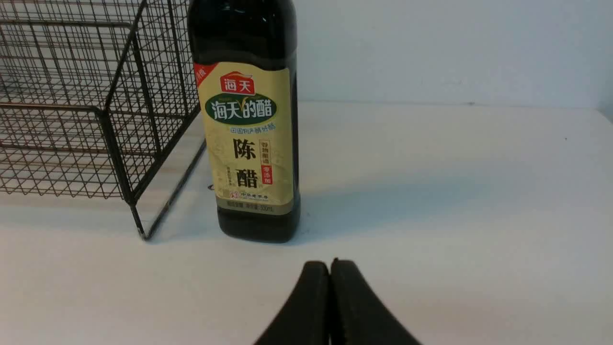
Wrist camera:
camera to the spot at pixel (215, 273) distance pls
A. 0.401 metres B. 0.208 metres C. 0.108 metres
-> A.
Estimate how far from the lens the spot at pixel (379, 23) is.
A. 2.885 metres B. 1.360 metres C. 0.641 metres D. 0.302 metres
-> C.
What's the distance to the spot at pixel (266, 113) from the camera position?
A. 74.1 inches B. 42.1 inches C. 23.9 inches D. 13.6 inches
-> D.
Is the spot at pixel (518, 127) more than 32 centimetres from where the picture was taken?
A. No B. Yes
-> B.
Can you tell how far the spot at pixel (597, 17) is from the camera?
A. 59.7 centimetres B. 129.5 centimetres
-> A.
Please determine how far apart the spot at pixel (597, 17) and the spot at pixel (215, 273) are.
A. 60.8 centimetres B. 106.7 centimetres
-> A.
